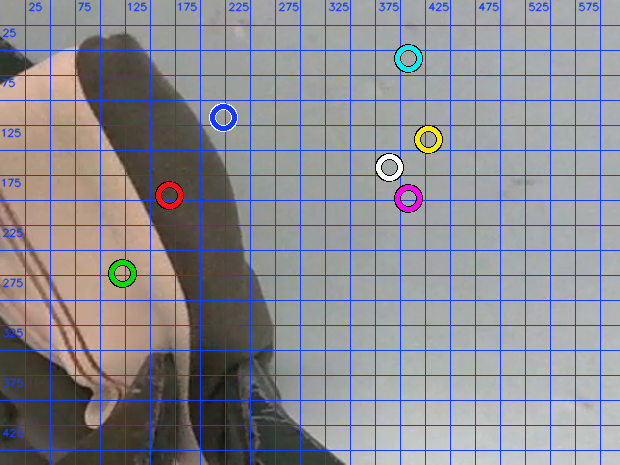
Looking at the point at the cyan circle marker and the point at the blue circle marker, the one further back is the point at the blue circle marker.
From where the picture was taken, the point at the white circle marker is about 14.4 centimetres away.
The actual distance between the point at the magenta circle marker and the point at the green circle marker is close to 5.5 centimetres.
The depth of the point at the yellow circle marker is 13.9 centimetres.
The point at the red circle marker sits 13.3 centimetres from the camera.
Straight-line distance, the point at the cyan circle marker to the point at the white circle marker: 2.0 centimetres.
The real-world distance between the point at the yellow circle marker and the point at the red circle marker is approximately 4.8 centimetres.
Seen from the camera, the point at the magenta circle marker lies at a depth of 14.3 centimetres.
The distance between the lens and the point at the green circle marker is 13.6 centimetres.
